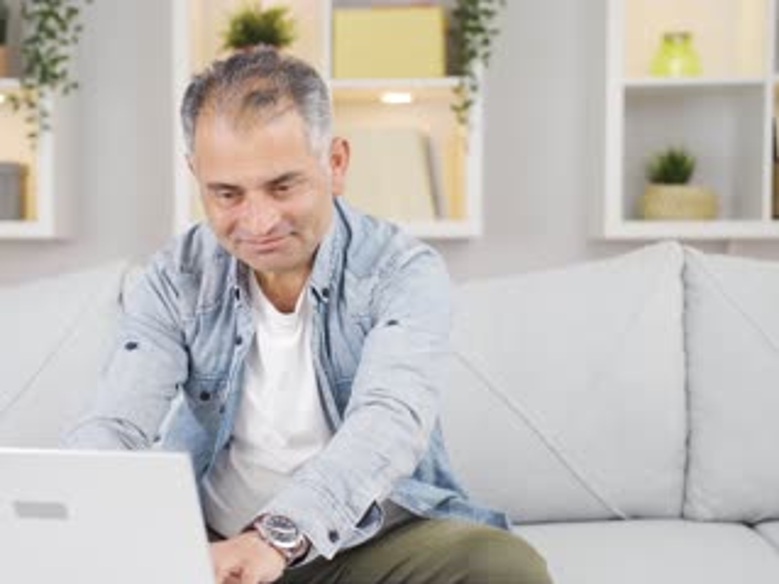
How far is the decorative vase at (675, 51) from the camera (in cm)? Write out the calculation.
Opposite edges: (649, 66), (701, 66)
True size ≈ 11.6 cm
Size in the image = 701 − 649 = 52 px
Focal length ≈ 1360 px
Depth = focal length × true size ÷ size in the image = 1360 × 11.6 ÷ 52 = 303.4 cm
